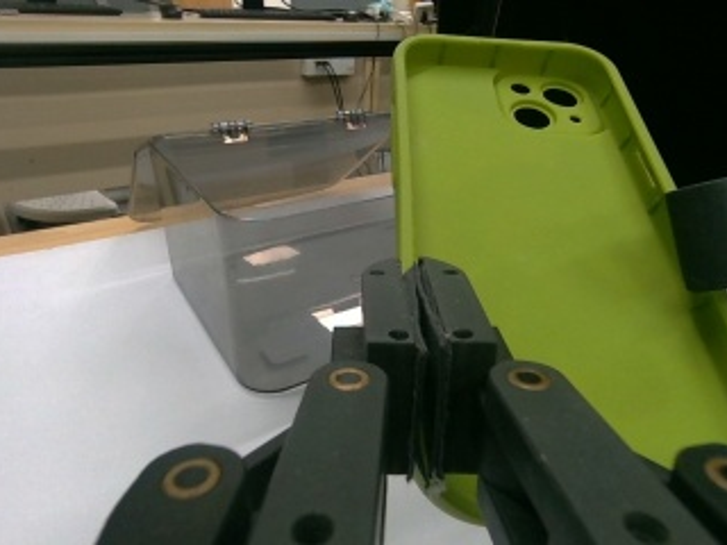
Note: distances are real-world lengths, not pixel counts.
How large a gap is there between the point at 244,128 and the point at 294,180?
2.29 inches

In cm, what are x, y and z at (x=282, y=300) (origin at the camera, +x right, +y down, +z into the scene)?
(-3.8, 1.3, 23.1)

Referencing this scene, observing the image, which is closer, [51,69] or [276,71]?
[51,69]

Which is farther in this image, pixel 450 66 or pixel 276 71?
pixel 276 71

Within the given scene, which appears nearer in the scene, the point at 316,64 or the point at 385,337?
the point at 385,337

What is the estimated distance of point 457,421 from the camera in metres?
0.08

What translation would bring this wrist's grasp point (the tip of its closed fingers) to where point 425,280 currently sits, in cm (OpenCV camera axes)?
(0.4, -0.6, -1.0)

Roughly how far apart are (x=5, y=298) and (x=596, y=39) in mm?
1275

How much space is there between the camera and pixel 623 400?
0.14 metres

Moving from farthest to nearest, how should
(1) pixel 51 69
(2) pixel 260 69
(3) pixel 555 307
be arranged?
1. (2) pixel 260 69
2. (1) pixel 51 69
3. (3) pixel 555 307

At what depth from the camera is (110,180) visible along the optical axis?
52.91 inches

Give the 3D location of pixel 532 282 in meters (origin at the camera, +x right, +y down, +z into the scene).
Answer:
(0.058, 0.003, 0.169)

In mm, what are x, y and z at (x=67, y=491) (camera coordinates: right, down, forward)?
(-122, 90, 200)

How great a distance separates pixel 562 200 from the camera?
0.19 meters

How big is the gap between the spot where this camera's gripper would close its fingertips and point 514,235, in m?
0.09

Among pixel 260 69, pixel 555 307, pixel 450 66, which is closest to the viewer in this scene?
pixel 555 307

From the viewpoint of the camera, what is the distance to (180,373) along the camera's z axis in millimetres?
266

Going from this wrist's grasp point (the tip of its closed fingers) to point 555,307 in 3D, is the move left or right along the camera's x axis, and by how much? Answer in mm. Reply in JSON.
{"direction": "right", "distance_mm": 55}

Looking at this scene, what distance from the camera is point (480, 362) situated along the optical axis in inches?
3.08

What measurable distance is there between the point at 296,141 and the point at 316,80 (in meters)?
1.26

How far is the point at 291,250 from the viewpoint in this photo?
220 millimetres

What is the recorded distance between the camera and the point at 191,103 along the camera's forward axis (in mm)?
1361

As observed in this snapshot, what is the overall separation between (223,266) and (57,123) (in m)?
1.26

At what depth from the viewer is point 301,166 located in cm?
39.2

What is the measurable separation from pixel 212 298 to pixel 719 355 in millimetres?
217

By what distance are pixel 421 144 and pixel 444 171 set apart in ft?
0.06

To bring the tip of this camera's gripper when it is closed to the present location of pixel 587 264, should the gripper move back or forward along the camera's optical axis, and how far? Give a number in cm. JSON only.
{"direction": "forward", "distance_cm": 6.0}
